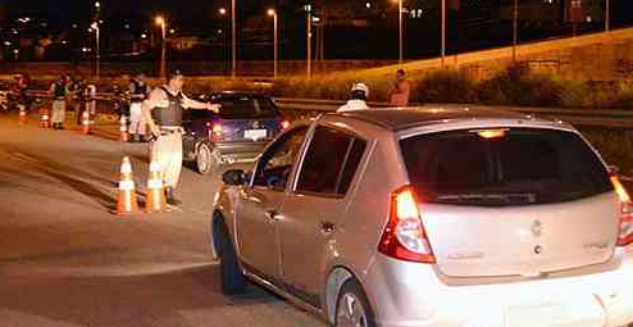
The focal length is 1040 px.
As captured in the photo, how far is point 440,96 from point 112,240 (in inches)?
1061

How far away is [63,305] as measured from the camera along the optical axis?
29.2 feet

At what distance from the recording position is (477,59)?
164 ft

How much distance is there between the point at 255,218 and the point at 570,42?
129 ft

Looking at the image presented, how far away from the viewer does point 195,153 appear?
20.5 meters

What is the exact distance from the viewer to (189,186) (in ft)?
58.9

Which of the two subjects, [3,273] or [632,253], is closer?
[632,253]

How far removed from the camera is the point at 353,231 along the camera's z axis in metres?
6.42

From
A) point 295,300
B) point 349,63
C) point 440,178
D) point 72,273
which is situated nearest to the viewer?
point 440,178

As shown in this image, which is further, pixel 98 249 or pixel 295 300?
pixel 98 249

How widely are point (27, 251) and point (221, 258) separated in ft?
11.4

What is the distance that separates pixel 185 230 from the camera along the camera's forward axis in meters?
13.0

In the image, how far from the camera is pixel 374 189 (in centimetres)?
632

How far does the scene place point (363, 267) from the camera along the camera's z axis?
6.23 meters

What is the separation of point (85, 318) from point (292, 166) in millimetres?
2243

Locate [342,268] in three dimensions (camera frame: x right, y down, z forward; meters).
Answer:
(0.17, 0.66, 6.54)

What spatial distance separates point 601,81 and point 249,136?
51.8ft

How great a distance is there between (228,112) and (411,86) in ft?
70.3

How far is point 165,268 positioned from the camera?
1052 centimetres

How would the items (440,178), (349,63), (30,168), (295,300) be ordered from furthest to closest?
(349,63)
(30,168)
(295,300)
(440,178)

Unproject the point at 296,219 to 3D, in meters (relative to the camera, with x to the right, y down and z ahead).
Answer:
(-0.14, 0.39, 7.27)

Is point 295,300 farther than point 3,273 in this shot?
No

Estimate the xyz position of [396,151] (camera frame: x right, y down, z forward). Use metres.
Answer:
(0.49, -0.07, 6.32)
